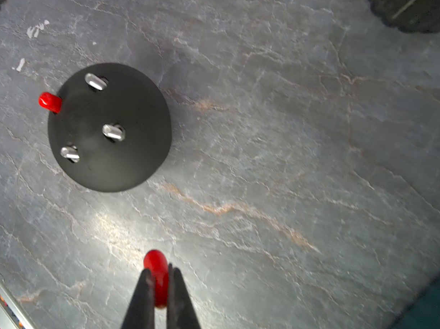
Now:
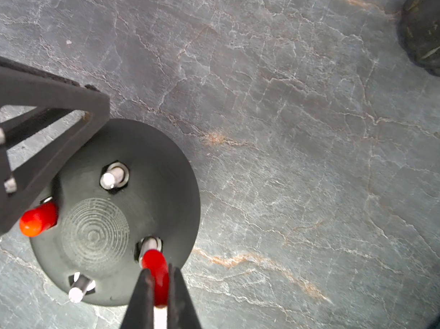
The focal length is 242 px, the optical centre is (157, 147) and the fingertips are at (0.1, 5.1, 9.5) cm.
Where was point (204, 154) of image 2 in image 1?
[195, 118]
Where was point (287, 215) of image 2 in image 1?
[270, 168]
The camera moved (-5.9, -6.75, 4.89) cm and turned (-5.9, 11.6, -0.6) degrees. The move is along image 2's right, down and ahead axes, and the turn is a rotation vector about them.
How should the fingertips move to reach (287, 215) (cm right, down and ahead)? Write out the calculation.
In image 1: (270, 168)
Lens distortion: small
With the camera's turn undone = (270, 168) rotated by (5.9, -11.6, 0.6) degrees = (214, 143)
Disparity in x = 214 - 287 = -73 px
Pixels from centre = 214 - 157 = 57 px
Depth = (focal length * move right - pixels from centre * move ahead) / disparity = (242 * (-5.9) - 57 * 4.89) / (-73) = (-1427.8 - 278.73) / (-73) = -1706.53 / (-73) = 23.4 cm
Right of the camera: about 12.6 cm
Down from the camera: about 6.2 cm
Offset = (right, down, depth) - fingertips = (12.6, 6.2, 23.4) - (0.1, 5.1, 9.5) = (12.5, 1.1, 13.9) cm
Would the fingertips close on that exact spot? no
